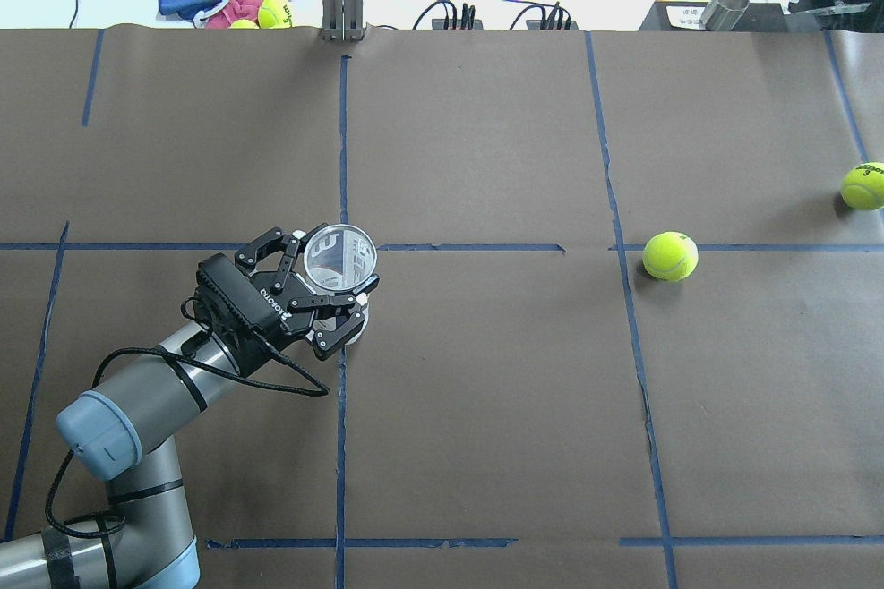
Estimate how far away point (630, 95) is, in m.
0.990
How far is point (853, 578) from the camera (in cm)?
74.9
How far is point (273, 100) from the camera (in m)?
0.985
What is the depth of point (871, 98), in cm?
99.3
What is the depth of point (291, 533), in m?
0.760
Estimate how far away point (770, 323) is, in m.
0.859
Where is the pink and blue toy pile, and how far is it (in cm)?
(204, 14), 116.6 cm
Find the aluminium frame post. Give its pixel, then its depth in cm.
(341, 19), 99.0 cm
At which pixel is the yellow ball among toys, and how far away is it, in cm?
(272, 14), 111.5 cm
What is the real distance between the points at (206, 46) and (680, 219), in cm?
78.5
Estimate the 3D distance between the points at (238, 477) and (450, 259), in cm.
41.5
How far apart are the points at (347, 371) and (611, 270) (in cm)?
40.3
